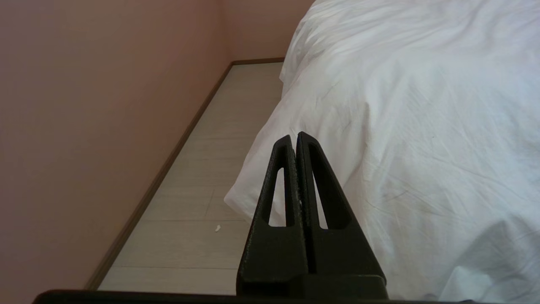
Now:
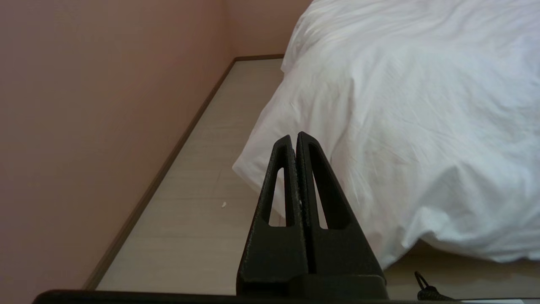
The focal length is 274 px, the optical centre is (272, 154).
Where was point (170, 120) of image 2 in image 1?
[162, 132]
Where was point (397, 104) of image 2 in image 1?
[424, 136]
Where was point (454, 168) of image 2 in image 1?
[502, 222]
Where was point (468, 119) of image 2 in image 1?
[515, 156]
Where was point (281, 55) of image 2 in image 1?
[280, 59]
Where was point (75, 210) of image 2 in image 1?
[47, 243]
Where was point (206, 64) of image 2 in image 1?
[201, 70]
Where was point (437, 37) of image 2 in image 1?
[466, 50]
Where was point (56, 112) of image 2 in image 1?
[22, 133]
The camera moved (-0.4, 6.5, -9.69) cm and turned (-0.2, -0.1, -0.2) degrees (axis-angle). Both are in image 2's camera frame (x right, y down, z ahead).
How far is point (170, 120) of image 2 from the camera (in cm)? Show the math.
Same point in image 1: (162, 132)
Lens distortion: small
With the camera's turn undone = (162, 132) rotated by (0.2, 0.1, 0.2) degrees = (163, 131)
Shift in y = 131 − 120 = 11 px
Pixels from centre = 131 − 154 = -23 px
Depth = (focal length × move down − pixels from centre × move ahead) / shift = (274 × 6.5 − (-23) × (-9.69)) / 11 = (1781 − 222.87) / 11 = 1558.13 / 11 = 141.6 cm
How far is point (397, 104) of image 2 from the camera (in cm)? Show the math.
Same point in image 1: (424, 136)
Lens distortion: small
With the camera's turn undone = (424, 136) rotated by (0.2, 0.1, 0.2) degrees = (425, 136)
Shift in y = 136 − 104 = 32 px
Pixels from centre = 136 − 154 = -18 px
Depth = (focal length × move down − pixels from centre × move ahead) / shift = (274 × 6.5 − (-18) × (-9.69)) / 32 = (1781 − 174.42) / 32 = 1606.58 / 32 = 50.2 cm
